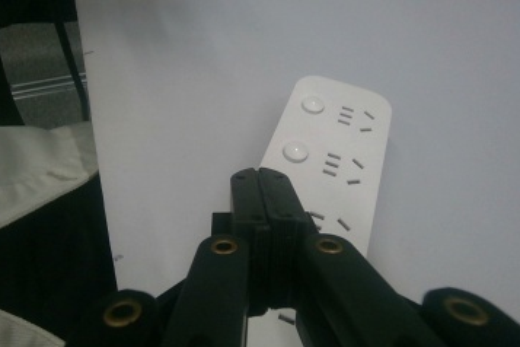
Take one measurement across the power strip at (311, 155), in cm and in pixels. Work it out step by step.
Physical span ≈ 6.6 cm
Endpoints: (270, 143), (379, 176)
Span in pixels = √((379 - 270)² + (176 - 143)²) = 114 px
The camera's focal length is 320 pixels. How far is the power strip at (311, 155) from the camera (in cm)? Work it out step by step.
Depth = focal length × physical span / span in pixels = 320 × 6.6 / 114 = 18.5 cm
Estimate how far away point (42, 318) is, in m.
0.189
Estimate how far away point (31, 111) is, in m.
1.287
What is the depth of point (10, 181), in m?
0.227
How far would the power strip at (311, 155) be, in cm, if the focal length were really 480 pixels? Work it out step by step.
Depth = focal length × physical span / span in pixels = 480 × 6.6 / 114 = 27.8 cm
